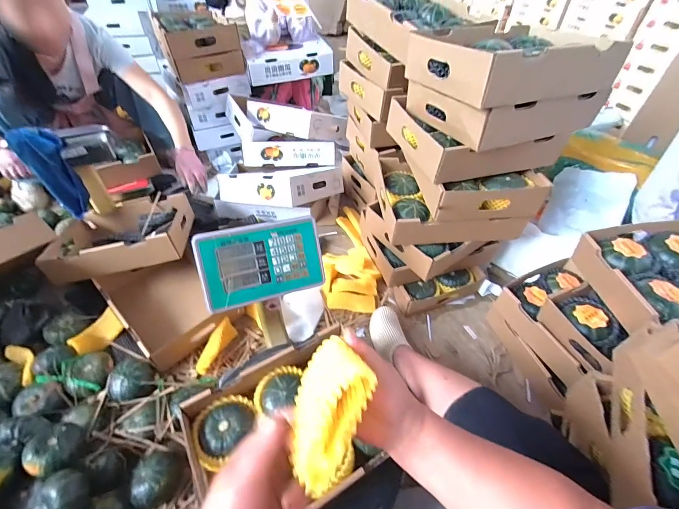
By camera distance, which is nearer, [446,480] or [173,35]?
[446,480]

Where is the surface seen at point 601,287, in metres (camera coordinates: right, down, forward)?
(0.567, 0.072, 0.721)

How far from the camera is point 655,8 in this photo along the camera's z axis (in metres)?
1.230

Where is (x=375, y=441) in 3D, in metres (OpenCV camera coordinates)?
(0.035, 0.183, 0.326)

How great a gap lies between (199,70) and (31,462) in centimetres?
128.3

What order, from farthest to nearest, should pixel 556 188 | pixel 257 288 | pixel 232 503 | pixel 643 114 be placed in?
pixel 643 114, pixel 556 188, pixel 257 288, pixel 232 503

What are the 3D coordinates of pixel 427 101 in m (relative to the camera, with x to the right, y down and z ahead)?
(0.190, -0.332, 0.721)

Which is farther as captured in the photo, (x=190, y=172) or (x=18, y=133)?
(x=190, y=172)

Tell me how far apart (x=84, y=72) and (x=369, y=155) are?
976mm

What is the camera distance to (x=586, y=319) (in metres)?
0.718

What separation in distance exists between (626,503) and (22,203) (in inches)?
70.83

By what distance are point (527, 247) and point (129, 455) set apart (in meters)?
1.144

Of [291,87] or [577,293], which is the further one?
[291,87]

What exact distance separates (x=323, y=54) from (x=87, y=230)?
3.663 ft

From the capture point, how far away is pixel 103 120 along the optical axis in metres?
1.386

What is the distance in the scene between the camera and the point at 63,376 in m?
0.761

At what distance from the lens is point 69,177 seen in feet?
3.049

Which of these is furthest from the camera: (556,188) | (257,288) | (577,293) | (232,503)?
(556,188)

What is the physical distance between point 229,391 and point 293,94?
4.461ft

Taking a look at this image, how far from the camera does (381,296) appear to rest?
1016 mm

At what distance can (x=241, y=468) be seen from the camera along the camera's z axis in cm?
26.5

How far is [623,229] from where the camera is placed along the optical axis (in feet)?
2.562

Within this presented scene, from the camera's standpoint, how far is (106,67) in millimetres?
1097
